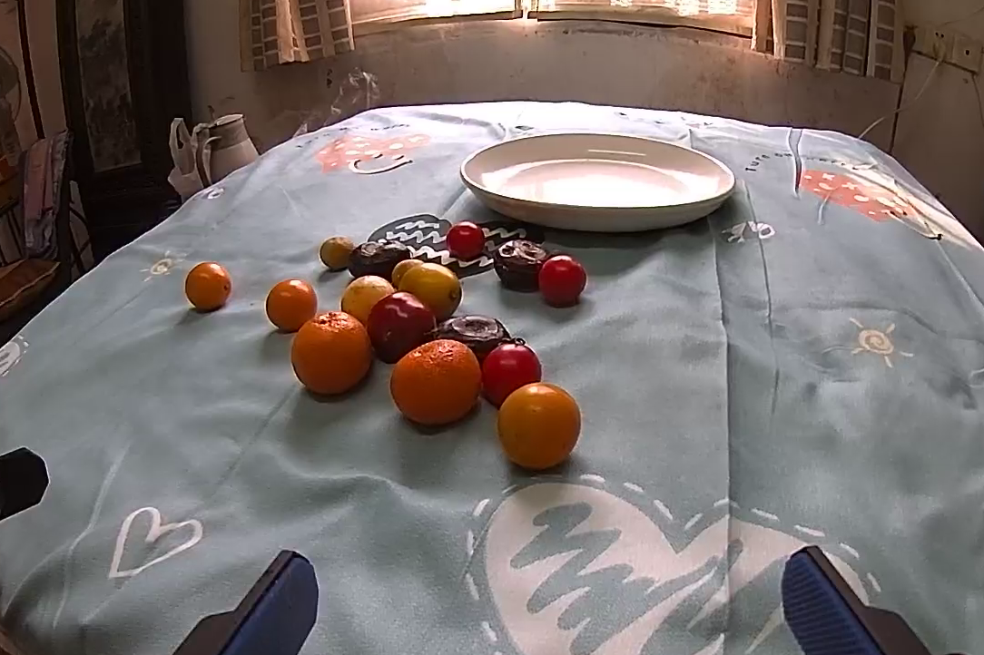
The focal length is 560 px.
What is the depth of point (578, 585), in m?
0.190
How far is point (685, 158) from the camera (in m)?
0.545
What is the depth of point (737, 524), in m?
0.212
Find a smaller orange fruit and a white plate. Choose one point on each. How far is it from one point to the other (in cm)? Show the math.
Smaller orange fruit: pixel (436, 378), depth: about 25.6 cm
White plate: pixel (562, 181), depth: about 52.8 cm
Offset across the image: about 21.4 cm
Depth offset = 52.8 - 25.6 = 27.2 cm
Total distance = sqrt(offset across the image^2 + depth offset^2) = sqrt(21.4^2 + 27.2^2) = 34.6 cm
